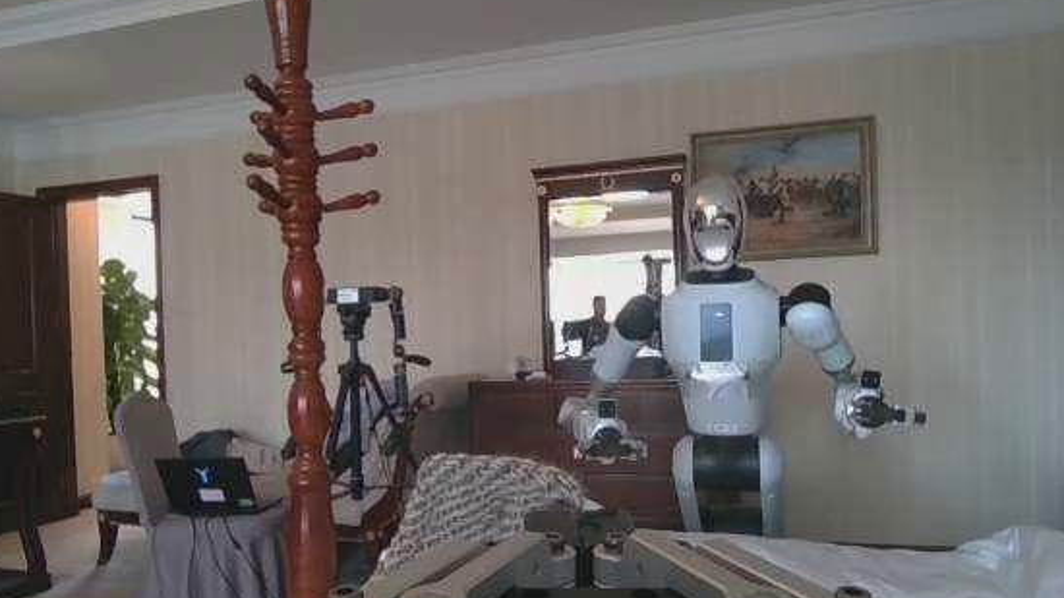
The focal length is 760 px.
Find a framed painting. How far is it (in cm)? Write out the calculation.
Location: (803, 177)
Endpoints: (781, 126), (788, 256)
Apparent size = √((788 - 781)² + (256 - 126)²) = 130 px
Actual size ≈ 58.8 cm
Depth = focal length × actual size / apparent size = 760 × 58.8 / 130 = 343.8 cm
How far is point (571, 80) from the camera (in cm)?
371.9
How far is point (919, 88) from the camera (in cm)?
326.2
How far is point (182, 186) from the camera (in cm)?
441.0
